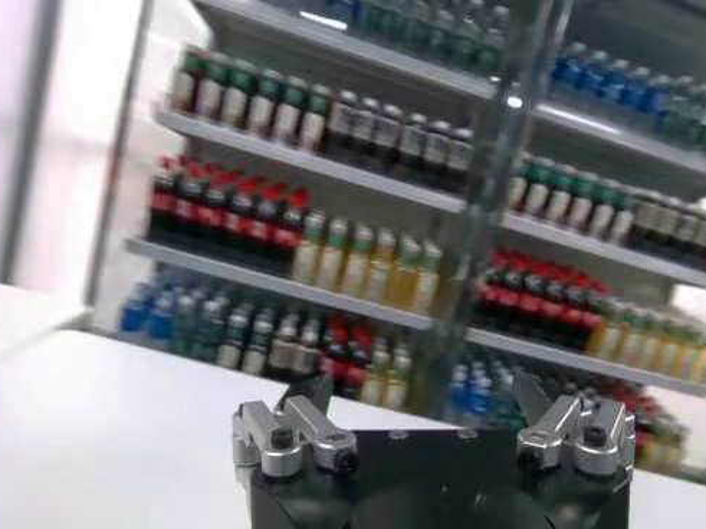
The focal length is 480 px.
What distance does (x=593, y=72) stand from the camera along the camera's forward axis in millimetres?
1387

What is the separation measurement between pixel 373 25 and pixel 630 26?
78.9 cm

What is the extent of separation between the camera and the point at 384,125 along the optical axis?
1371mm

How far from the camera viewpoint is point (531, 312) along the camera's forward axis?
4.718 feet

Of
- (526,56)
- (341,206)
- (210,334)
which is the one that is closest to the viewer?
(526,56)

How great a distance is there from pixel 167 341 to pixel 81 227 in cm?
100.9

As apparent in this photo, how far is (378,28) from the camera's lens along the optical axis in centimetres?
138.7

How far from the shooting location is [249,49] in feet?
5.273

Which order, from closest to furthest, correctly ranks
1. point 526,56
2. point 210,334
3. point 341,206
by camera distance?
point 526,56 → point 210,334 → point 341,206

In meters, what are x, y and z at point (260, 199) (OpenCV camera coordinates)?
(-0.259, -0.186, 1.384)

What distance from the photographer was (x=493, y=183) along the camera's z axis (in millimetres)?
1263

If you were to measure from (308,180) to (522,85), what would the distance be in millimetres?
759

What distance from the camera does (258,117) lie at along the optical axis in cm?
136.0

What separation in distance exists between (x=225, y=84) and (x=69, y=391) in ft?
3.569

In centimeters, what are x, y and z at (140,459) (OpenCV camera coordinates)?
(-17.5, 16.1, 40.4)

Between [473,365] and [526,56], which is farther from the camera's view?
[473,365]

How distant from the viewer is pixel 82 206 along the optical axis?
82.74 inches

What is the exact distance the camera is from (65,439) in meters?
0.405

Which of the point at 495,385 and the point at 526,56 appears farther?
the point at 495,385

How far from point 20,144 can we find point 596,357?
2272 millimetres

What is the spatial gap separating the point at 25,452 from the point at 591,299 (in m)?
1.453

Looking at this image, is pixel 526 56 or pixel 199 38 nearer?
pixel 526 56

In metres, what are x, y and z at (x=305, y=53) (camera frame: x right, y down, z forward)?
(-0.148, -0.670, 1.536)
